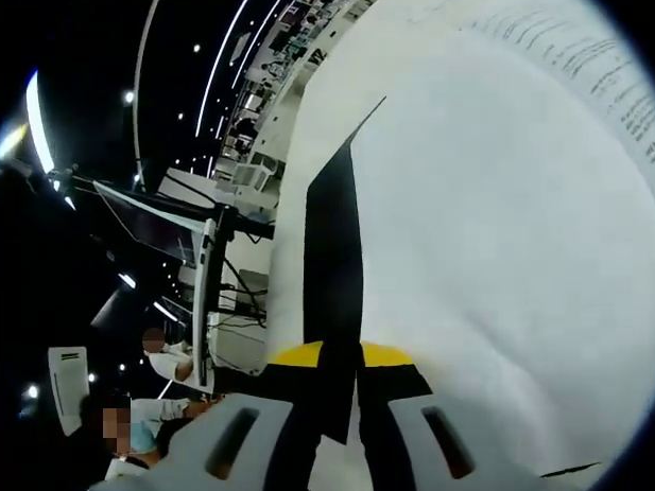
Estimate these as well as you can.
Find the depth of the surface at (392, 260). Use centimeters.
Estimated at 14.5 centimeters.
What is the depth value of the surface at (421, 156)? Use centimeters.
It's roughly 13.8 centimeters from the lens.
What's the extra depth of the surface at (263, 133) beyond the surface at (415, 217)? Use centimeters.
226.1 centimeters farther.
